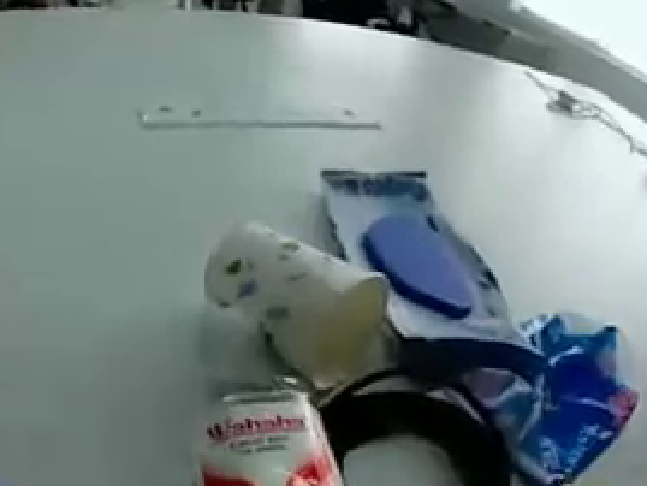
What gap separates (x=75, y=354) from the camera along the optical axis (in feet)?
0.78

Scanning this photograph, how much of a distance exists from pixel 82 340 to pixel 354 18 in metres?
2.67

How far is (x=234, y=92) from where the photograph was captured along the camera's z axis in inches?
23.20

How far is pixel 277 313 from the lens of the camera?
0.25 metres

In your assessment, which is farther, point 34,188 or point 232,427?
point 34,188

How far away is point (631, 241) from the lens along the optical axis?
579mm

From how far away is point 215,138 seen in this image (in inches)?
18.82

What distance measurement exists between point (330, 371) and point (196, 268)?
0.384ft

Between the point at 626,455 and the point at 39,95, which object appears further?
the point at 39,95

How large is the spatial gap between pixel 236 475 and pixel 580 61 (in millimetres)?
2650

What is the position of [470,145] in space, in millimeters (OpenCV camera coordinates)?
(199, -132, 661)

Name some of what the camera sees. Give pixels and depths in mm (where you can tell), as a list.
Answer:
- flat white strip (260, 119): 540 mm
- black coiled cable (417, 475)
- dark cable (487, 479)
- tipped paper cup (292, 299): 244 mm
- blue bag (566, 390): 296 mm

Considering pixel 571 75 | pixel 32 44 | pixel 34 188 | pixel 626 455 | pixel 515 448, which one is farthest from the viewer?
pixel 571 75

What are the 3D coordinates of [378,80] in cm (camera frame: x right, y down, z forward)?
(9.4, -26.6, 80.4)

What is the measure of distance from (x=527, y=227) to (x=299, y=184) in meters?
0.25

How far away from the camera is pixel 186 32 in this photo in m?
0.79

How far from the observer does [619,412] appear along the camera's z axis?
0.29 metres

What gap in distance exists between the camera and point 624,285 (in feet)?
1.56
